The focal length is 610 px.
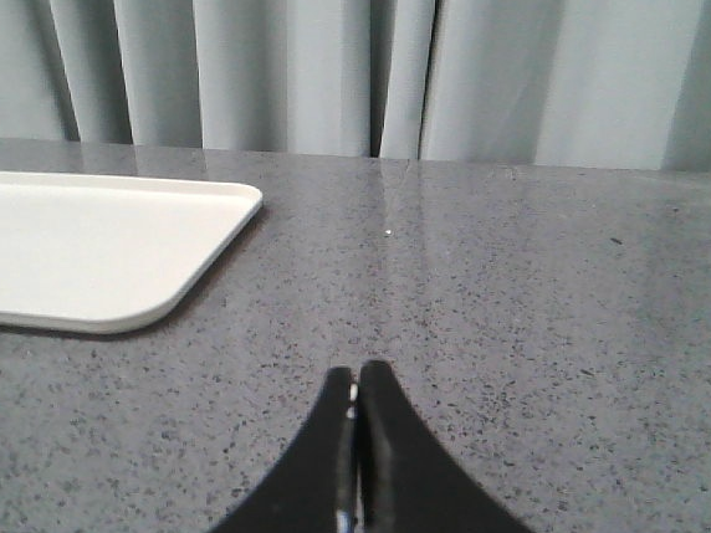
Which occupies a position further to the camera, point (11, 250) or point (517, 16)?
point (517, 16)

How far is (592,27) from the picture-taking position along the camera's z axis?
0.56 metres

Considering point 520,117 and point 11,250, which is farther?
point 520,117

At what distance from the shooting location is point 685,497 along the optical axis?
8.91 inches

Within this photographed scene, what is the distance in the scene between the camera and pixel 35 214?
0.48m

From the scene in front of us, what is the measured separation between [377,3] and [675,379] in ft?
1.50

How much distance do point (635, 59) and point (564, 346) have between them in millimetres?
369

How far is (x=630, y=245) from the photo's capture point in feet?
1.41

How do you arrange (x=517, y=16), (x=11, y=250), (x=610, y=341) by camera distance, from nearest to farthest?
(x=610, y=341), (x=11, y=250), (x=517, y=16)

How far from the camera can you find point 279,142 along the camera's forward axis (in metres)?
0.68

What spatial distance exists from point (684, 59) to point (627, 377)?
0.38 m

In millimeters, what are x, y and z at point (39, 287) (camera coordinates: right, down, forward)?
(-190, 12, 370)

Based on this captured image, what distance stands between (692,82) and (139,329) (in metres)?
0.52

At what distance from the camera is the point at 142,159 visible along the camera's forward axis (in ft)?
2.07

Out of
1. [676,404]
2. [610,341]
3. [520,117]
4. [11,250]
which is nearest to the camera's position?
[676,404]

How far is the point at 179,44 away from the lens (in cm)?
64.8

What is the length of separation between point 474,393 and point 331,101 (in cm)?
42.1

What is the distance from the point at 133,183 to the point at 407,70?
28.0cm

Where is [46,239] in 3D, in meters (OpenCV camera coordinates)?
(-0.219, -0.020, 0.437)

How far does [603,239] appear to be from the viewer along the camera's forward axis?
17.33 inches

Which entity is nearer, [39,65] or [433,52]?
[433,52]

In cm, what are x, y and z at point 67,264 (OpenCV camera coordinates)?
(-18.7, -0.2, 40.1)

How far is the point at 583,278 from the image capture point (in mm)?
383
